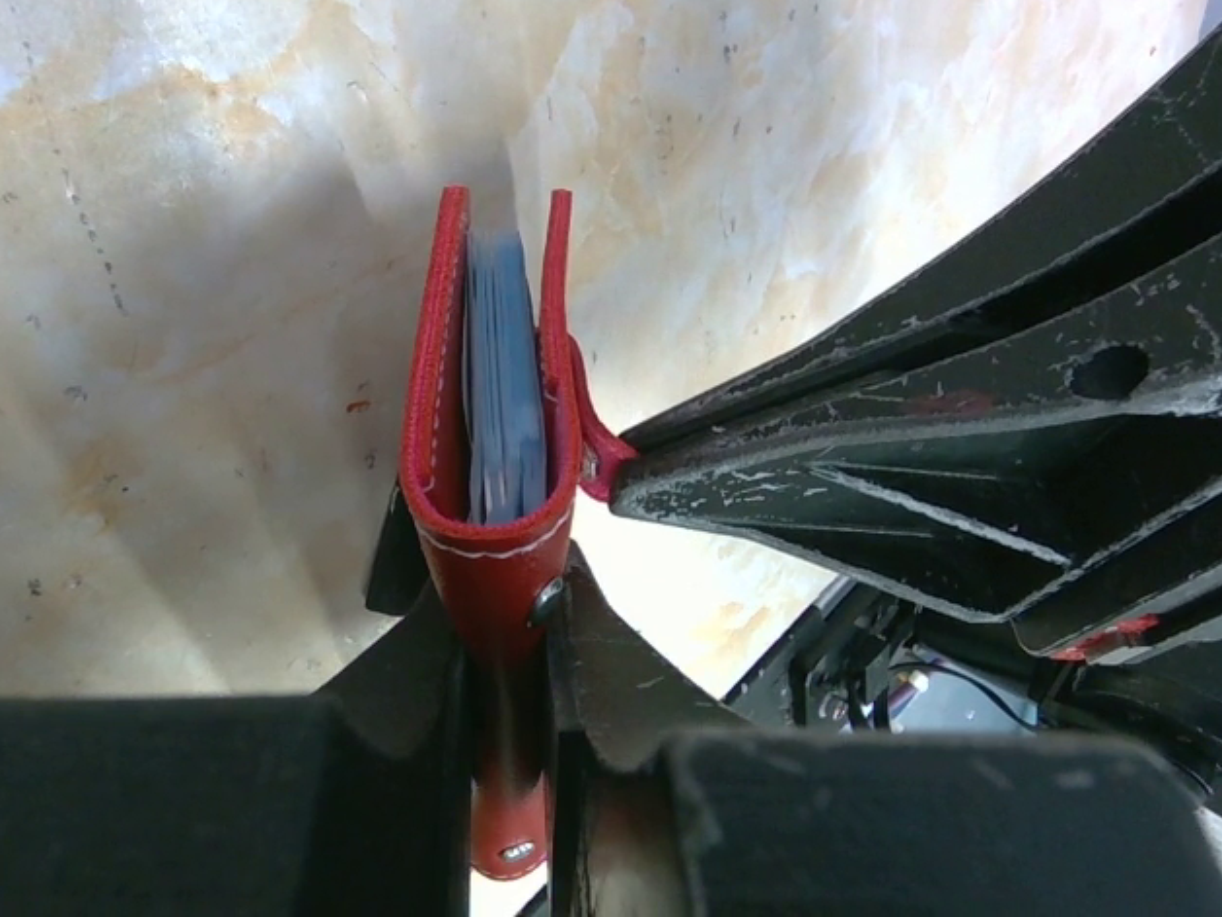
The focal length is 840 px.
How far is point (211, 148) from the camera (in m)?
0.123
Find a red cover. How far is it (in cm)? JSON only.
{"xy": [493, 561], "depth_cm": 9.1}
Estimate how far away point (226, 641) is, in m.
0.156
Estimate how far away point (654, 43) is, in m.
0.174
